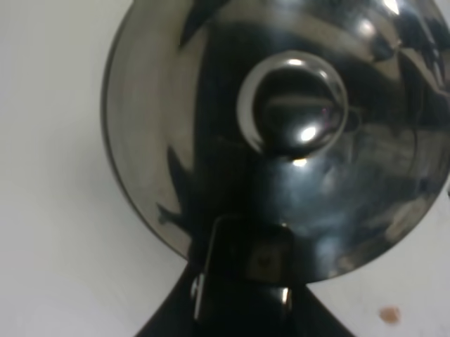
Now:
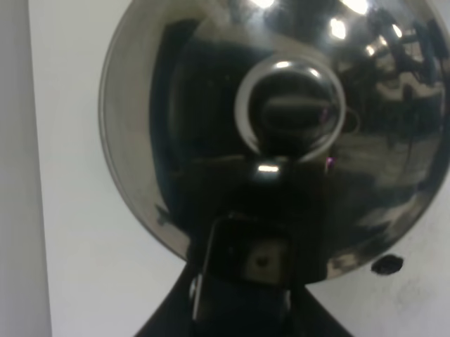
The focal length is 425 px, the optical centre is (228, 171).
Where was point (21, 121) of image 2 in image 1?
out of view
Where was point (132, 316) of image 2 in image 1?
[53, 256]
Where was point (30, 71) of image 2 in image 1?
out of view
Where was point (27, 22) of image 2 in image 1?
out of view
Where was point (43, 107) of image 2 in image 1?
out of view
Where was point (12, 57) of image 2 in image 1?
out of view
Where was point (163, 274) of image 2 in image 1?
[92, 211]
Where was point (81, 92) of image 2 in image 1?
[27, 21]
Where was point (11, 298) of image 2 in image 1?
out of view
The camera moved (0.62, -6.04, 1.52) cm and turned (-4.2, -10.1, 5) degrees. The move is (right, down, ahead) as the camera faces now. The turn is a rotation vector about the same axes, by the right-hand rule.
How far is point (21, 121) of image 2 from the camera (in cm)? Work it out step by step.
Match in image 1: out of view, so can't triangulate
Depth by eye ≈ 32.5 cm
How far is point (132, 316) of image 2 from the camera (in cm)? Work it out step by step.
Match in image 1: (53, 256)
Lens distortion: small
With the camera's turn undone = (53, 256) rotated by (4.2, 10.1, -5) degrees = (143, 231)
Disparity in y = 231 - 316 = -85 px
Pixels from centre = 231 - 171 = 60 px
Depth = (focal length × move down - pixels from centre × move ahead) / disparity = (425 × (-6.04) - 60 × 1.52) / (-85) = (-2567 - 91.2) / (-85) = -2658.2 / (-85) = 31.3 cm
